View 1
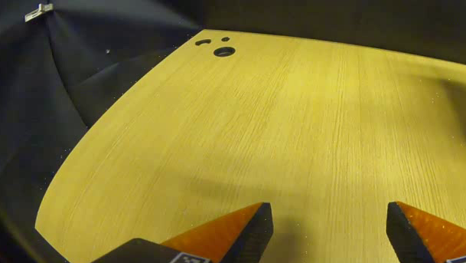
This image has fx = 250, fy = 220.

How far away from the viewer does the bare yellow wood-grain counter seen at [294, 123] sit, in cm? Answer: 37.5
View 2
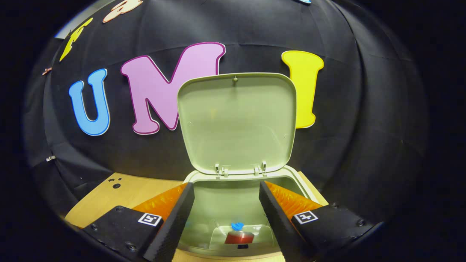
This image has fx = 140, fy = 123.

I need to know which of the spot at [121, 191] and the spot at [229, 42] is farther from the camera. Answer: spot at [121, 191]
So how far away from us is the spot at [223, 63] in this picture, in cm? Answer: 34.6
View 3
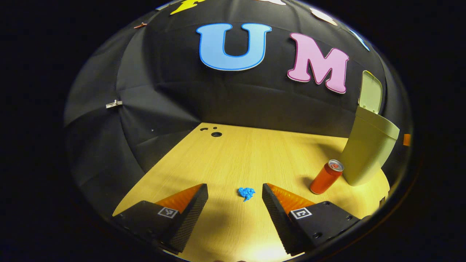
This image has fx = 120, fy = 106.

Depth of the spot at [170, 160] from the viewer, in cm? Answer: 35.4
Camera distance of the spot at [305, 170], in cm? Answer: 34.0
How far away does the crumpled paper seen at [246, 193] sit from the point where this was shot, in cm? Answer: 25.8
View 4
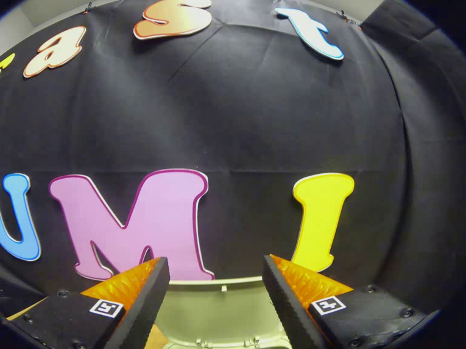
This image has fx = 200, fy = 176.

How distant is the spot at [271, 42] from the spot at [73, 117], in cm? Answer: 48.0
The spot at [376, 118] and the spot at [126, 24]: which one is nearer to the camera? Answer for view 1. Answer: spot at [376, 118]
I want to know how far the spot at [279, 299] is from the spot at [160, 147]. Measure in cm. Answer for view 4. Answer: 31.4
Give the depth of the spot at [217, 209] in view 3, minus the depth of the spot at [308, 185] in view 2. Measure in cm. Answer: -29.9
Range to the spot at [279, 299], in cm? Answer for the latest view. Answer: 9.2
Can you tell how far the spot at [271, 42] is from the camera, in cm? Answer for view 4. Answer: 35.4
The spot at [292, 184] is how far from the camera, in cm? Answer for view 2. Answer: 21.4
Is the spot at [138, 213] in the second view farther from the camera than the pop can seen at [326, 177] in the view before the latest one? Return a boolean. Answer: False
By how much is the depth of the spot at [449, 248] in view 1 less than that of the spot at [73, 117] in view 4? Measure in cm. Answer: 22.0
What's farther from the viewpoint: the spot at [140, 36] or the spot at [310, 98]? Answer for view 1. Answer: spot at [140, 36]
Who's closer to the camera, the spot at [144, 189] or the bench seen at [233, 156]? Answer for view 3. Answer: spot at [144, 189]
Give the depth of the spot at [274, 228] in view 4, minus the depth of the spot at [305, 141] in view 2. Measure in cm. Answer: -11.1
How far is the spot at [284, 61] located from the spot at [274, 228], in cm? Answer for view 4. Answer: 41.3
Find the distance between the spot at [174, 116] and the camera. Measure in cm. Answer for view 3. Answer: 59.5
